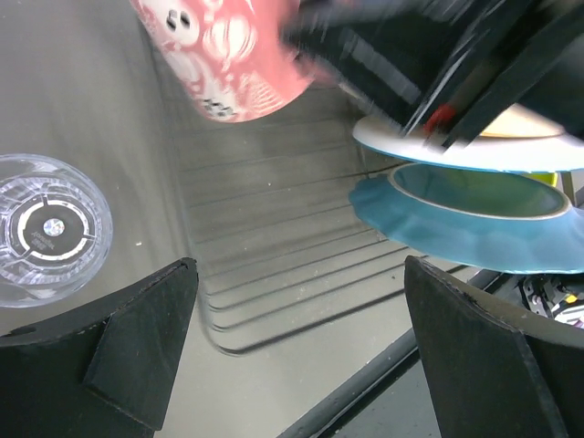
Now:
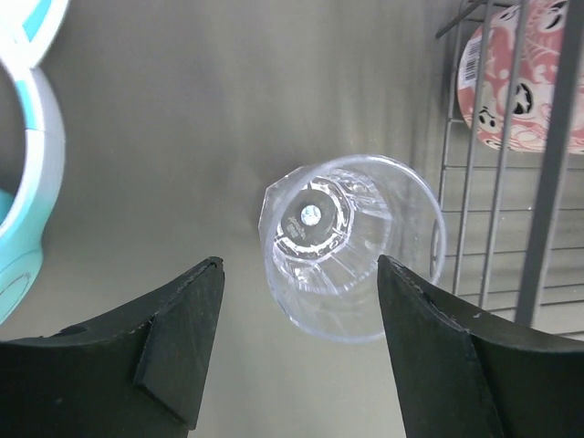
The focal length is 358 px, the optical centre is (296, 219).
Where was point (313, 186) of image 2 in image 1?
[49, 202]
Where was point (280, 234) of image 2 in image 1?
[27, 250]
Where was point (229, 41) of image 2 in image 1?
out of view
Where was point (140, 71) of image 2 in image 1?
out of view
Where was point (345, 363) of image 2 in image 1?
hidden
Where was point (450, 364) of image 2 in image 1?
on the gripper
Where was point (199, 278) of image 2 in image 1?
on the gripper
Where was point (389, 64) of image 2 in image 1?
[99, 92]
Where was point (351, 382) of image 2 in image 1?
hidden
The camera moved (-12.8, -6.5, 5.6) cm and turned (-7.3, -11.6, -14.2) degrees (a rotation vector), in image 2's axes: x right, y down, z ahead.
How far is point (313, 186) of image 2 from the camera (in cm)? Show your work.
In image 1: (49, 202)
Lens distortion: small
With the camera's turn undone = (49, 202) rotated by (7.3, 11.6, 14.2) degrees = (155, 113)
Parallax in x = 155 - 313 = -158 px
Pixels from centre = 155 - 296 = -141 px
Depth = (focal length · move right - pixels from centre · move ahead) / parallax = (358 · (-12.8) - (-141) · 5.6) / (-158) = (-4582.4 - (-789.6)) / (-158) = -3792.8 / (-158) = 24.0 cm
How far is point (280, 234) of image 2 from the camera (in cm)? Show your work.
In image 1: (27, 250)
Lens distortion: small
With the camera's turn undone = (27, 250) rotated by (7.3, 11.6, 14.2) degrees = (130, 152)
Parallax in x = 130 - 280 = -150 px
Pixels from centre = 130 - 296 = -166 px
Depth = (focal length · move right - pixels from centre · move ahead) / parallax = (358 · (-12.8) - (-166) · 5.6) / (-150) = (-4582.4 - (-929.6)) / (-150) = -3652.8 / (-150) = 24.4 cm
